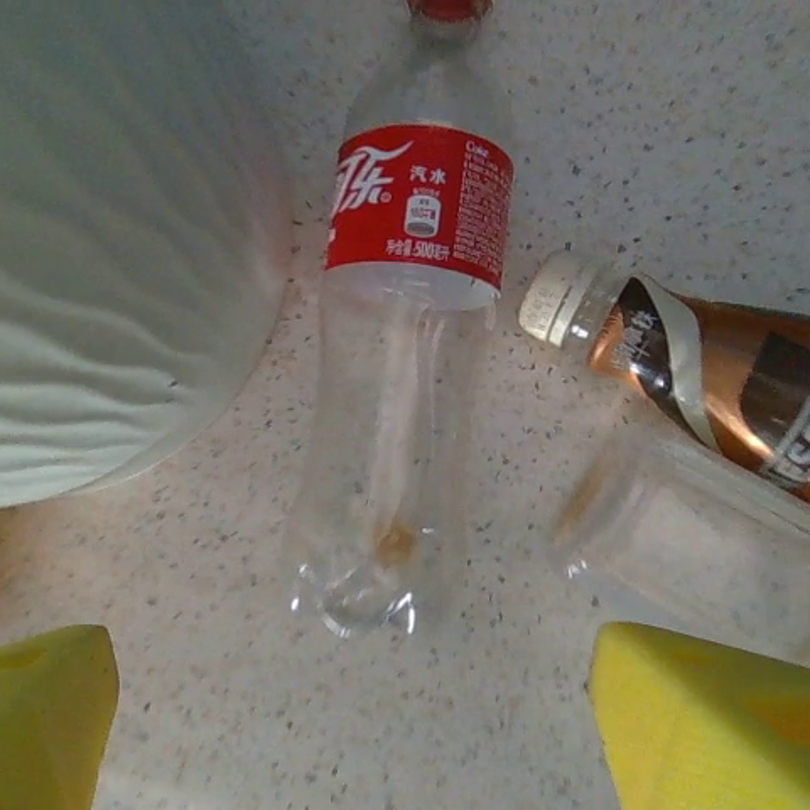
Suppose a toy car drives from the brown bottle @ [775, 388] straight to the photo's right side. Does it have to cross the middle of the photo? no
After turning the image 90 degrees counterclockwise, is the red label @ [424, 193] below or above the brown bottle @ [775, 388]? below
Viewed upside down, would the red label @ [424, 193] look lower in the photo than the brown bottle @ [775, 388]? yes
